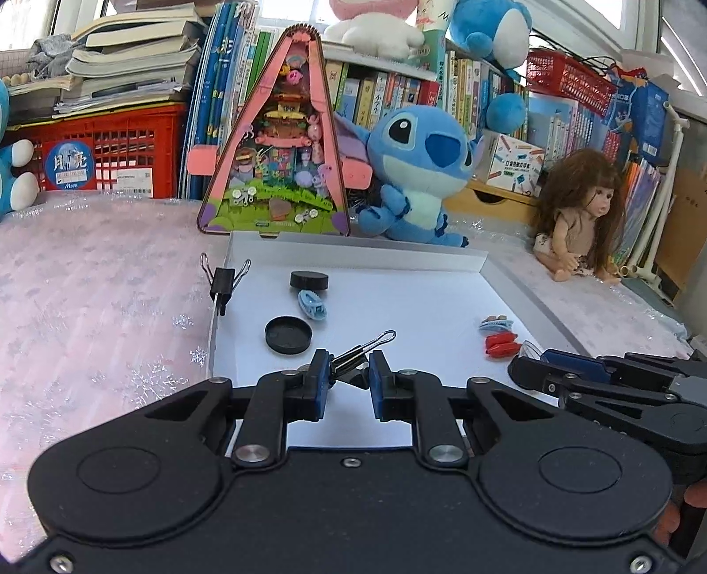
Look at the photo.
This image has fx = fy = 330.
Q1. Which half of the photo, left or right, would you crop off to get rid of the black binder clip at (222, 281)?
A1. left

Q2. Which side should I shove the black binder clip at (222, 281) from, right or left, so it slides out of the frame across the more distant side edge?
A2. left

